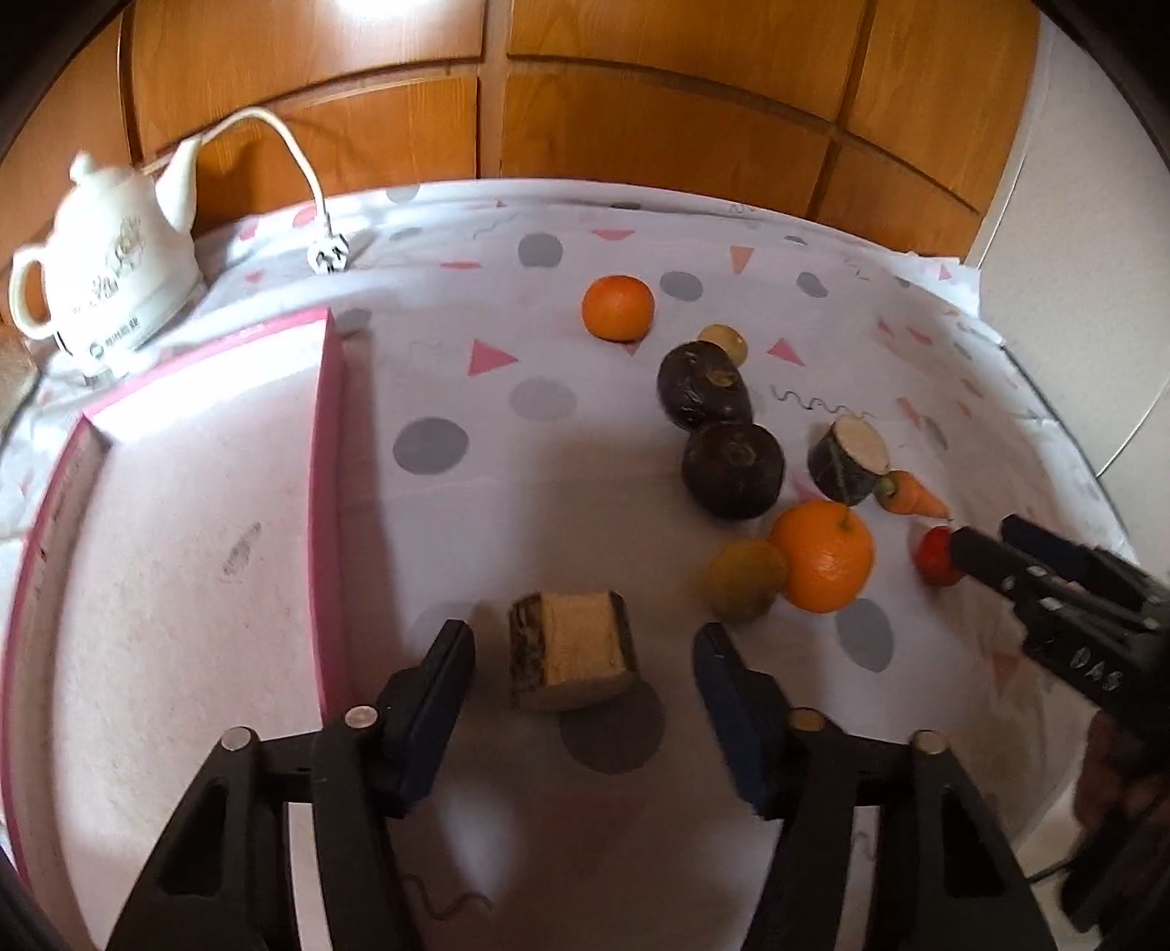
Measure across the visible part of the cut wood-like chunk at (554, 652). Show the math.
Actual size ≈ 3.0 cm
Endpoints: (510, 654), (633, 650)
Apparent size = √((633 − 510)² + (654 − 650)²) = 123 px
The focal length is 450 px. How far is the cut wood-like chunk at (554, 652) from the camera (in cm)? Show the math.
Depth = focal length × actual size / apparent size = 450 × 3.0 / 123 = 11.0 cm
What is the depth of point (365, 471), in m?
0.160
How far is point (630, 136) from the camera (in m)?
0.331
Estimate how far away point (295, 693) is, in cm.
10.9
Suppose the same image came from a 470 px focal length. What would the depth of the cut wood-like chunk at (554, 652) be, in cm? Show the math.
Depth = focal length × actual size / apparent size = 470 × 3.0 / 123 = 11.5 cm
